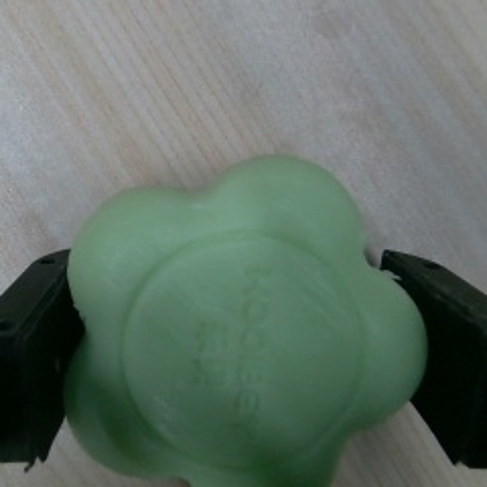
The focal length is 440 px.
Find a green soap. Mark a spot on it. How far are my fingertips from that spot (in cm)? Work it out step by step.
Where the fingertips would meet: pixel (222, 277), depth ≈ 11.2 cm
Green soap: pixel (252, 352), depth ≈ 6.3 cm
Forward = object depth − fingertip depth = 6.3 − 11.2 = -4.9 cm
Right of the fingertips ≈ 0.0 cm
Down from the fingertips ≈ 0.7 cm
Distance = √(forward² + right² + down²) = √((-4.9)² + 0.0² + 0.7²) = 4.9 cm
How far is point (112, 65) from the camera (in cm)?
9.8
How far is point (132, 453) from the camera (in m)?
0.069
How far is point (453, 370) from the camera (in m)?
0.072
